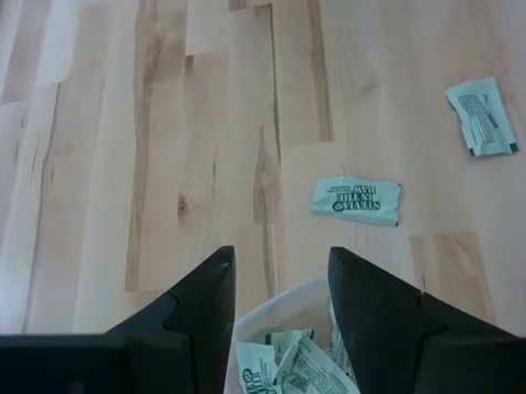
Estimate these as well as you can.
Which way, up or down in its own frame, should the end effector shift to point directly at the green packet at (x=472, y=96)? You'd move up.
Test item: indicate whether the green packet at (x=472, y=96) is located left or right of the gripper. My answer: right.
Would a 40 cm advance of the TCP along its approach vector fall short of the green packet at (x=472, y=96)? nope
